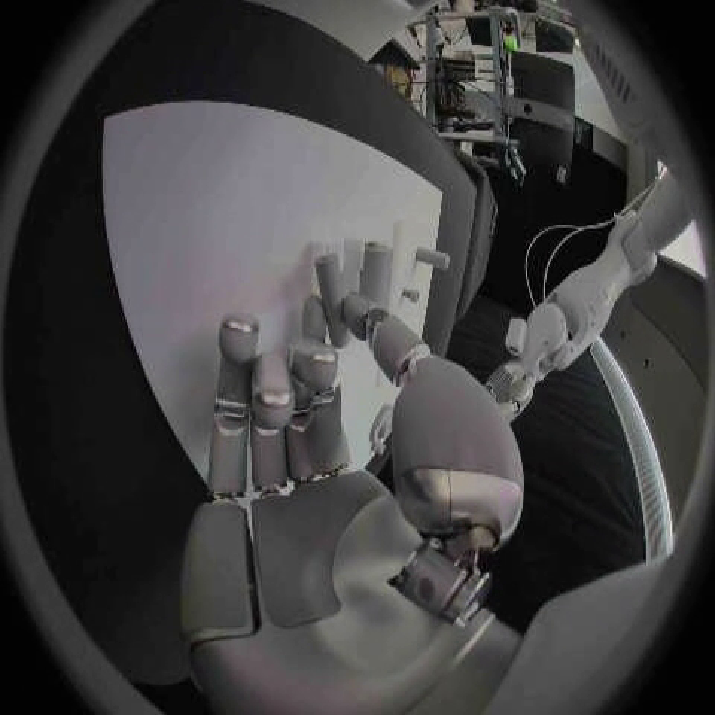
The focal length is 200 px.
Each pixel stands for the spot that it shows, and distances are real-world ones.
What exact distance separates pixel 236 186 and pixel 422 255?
0.680ft

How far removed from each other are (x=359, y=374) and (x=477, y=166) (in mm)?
971

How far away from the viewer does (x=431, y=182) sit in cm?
23.3

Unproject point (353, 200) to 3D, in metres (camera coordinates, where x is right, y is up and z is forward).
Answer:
(0.001, 0.097, 0.137)

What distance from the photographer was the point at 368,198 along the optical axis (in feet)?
0.486

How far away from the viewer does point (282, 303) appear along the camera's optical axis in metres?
0.121

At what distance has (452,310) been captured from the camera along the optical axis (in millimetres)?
571

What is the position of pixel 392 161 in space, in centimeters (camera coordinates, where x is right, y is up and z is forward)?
(3.9, 14.9, 15.5)

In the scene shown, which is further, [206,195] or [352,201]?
[352,201]

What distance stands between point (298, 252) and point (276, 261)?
0.016m

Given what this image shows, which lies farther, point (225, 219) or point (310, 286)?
point (310, 286)

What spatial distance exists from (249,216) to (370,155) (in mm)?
111

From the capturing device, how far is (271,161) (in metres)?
0.084

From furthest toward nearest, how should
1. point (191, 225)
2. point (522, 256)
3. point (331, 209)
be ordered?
point (522, 256) > point (331, 209) > point (191, 225)

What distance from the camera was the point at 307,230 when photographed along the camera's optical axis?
117 mm

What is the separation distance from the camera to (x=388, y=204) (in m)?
0.168

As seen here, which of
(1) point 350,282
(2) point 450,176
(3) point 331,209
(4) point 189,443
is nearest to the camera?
(4) point 189,443

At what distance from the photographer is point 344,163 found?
11.9 centimetres

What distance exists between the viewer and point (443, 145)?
231 mm

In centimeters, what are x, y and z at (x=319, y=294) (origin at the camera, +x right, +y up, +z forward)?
(-2.3, 3.6, 14.0)

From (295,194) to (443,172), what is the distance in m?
0.290

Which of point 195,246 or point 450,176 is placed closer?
point 195,246
